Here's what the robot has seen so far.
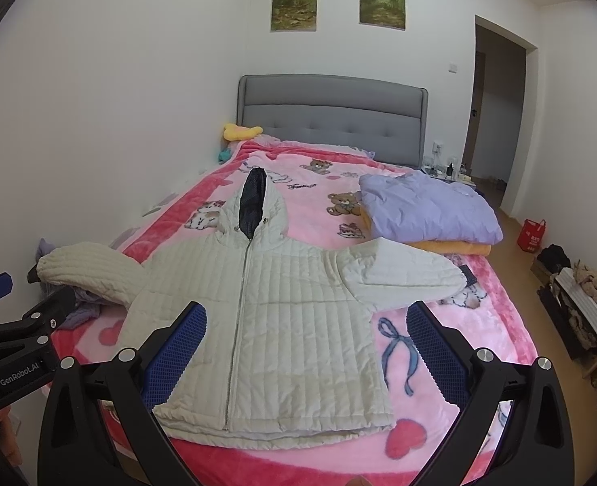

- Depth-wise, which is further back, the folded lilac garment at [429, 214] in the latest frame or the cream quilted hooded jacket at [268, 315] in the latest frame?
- The folded lilac garment.
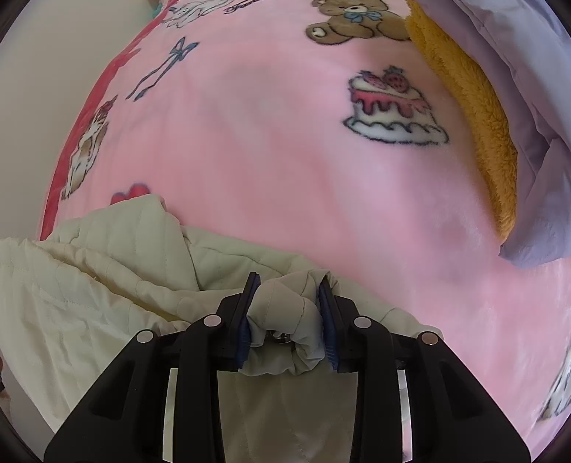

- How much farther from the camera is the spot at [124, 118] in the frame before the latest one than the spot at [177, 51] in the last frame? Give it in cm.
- 46 cm.
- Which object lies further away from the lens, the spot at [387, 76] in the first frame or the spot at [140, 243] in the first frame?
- The spot at [387, 76] in the first frame.
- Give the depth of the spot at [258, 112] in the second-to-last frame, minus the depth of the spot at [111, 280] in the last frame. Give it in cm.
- 165 cm.
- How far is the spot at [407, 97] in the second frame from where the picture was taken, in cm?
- ~16 cm.
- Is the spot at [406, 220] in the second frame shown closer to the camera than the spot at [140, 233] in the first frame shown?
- Yes.
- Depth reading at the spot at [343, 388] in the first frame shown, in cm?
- ~36 cm.
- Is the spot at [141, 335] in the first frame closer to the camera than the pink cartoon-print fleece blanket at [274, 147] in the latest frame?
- No.
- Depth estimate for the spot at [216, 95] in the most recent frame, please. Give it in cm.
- ~22 cm.
